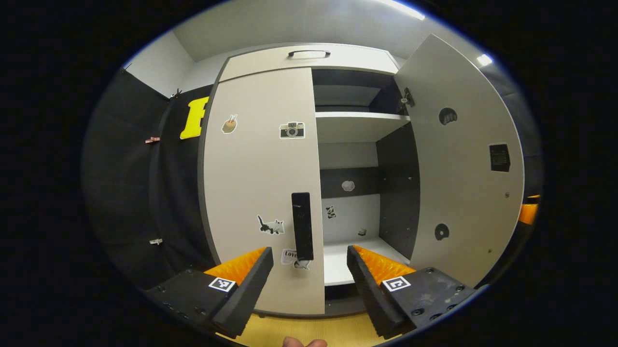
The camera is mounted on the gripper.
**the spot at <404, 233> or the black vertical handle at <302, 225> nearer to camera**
The black vertical handle at <302, 225>.

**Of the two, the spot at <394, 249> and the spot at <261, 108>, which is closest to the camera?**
The spot at <261, 108>.

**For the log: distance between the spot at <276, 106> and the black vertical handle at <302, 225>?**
26.9cm.

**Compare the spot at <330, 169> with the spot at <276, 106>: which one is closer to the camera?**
The spot at <276, 106>.

